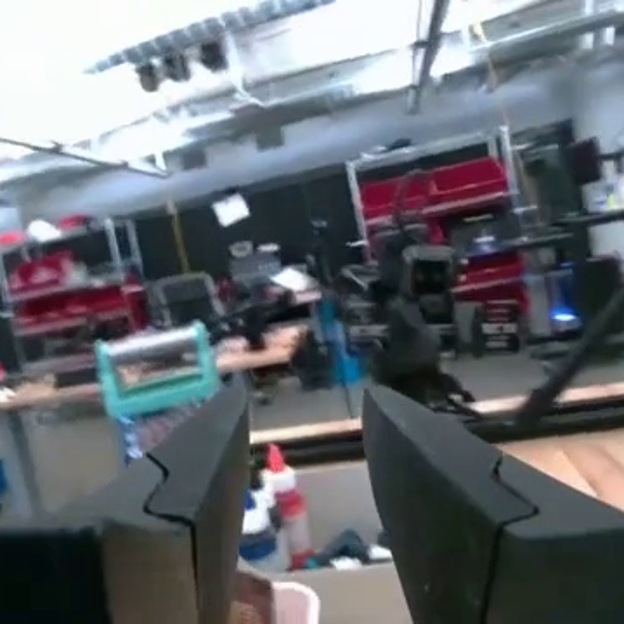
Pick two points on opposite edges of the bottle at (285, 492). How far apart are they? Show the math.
True span ≈ 11.1 cm
Edges: (270, 446), (306, 558)
Span in the image = √((306 − 270)² + (558 − 446)²) = 118 px
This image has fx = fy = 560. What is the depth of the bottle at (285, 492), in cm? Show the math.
Depth = focal length × true span ÷ span in the image = 560 × 11.1 ÷ 118 = 52.7 cm
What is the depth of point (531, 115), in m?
4.295
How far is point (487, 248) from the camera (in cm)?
409.8
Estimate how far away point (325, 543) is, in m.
0.553
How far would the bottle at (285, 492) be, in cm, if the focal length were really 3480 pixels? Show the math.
Depth = focal length × true span ÷ span in the image = 3480 × 11.1 ÷ 118 = 327.4 cm
